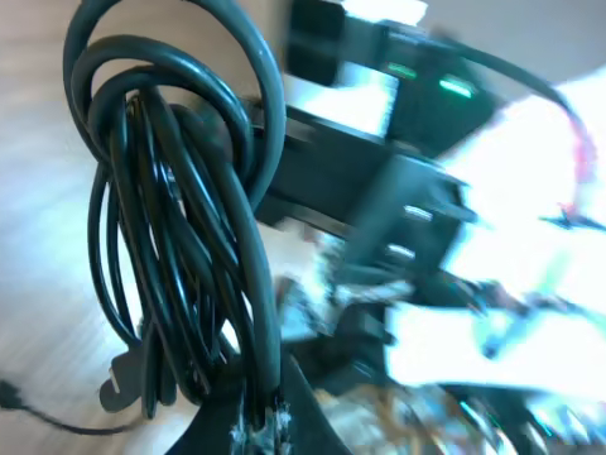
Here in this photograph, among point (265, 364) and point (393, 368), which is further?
point (393, 368)

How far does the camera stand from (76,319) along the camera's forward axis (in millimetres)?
306

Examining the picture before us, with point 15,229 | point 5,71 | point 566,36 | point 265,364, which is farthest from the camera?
point 566,36

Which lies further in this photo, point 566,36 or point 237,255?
point 566,36

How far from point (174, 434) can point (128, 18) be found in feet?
1.521

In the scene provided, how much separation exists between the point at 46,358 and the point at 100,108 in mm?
265

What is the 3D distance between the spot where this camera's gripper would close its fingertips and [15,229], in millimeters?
282

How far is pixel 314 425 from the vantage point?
2.44 inches

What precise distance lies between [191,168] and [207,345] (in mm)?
42

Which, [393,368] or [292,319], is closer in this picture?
[393,368]

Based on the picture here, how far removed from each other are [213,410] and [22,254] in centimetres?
29.4

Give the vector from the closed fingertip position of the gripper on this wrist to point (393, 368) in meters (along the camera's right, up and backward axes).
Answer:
(0.092, -0.095, -0.289)

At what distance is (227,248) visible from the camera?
8.8 centimetres

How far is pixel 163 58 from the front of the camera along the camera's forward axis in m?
0.085

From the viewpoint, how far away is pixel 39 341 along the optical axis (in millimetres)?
277

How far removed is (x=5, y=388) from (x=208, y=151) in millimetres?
268

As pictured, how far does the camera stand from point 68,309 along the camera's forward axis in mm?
303

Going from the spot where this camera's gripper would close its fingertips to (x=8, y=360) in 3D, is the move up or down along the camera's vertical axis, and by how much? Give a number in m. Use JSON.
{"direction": "down", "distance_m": 0.056}

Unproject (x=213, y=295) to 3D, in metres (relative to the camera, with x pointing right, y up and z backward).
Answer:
(-0.021, -0.015, -0.092)

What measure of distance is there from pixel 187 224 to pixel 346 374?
34.3 centimetres

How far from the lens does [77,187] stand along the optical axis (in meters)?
0.343

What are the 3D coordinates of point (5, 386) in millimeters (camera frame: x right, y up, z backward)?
(-195, -104, -249)

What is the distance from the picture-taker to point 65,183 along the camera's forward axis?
0.333 m

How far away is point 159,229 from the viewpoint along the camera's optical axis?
92mm

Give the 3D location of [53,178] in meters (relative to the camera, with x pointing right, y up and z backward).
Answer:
(-0.210, 0.041, -0.325)

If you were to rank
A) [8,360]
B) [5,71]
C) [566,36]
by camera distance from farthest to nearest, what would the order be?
1. [566,36]
2. [5,71]
3. [8,360]

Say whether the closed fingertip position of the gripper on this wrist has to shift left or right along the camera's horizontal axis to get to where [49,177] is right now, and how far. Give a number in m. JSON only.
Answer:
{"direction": "left", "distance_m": 0.202}
